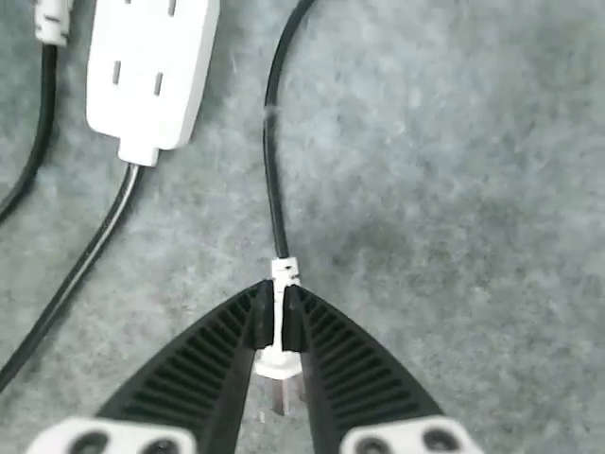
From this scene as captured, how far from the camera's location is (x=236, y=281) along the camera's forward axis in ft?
0.528

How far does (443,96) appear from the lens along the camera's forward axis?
157 mm

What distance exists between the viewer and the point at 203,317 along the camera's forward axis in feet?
0.352

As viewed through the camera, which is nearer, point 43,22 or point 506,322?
point 43,22

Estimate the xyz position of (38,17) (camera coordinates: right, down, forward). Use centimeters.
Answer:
(-8.4, -6.6, 13.9)

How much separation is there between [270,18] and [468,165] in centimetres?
8.9

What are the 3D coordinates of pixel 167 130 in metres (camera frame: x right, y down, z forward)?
(-0.041, -0.029, 0.136)

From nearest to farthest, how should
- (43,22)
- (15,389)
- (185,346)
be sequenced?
(185,346) < (43,22) < (15,389)

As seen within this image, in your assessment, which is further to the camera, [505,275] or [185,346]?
[505,275]

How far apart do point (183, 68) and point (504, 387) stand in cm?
17.0

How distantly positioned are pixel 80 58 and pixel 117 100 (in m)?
0.028

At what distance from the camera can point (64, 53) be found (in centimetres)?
14.6

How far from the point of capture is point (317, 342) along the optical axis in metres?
0.104

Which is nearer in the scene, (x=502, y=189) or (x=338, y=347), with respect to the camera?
(x=338, y=347)

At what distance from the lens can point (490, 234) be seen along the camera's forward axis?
0.545 feet

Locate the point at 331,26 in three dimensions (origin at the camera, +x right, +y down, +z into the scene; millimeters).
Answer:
(12, -69, 151)

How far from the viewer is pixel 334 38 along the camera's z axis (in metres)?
0.152

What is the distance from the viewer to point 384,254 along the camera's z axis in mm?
164

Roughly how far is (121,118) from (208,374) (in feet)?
0.285

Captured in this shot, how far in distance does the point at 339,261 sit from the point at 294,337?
51mm

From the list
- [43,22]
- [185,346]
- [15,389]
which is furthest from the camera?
[15,389]

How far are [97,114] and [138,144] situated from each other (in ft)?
0.048

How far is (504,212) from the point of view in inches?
6.51
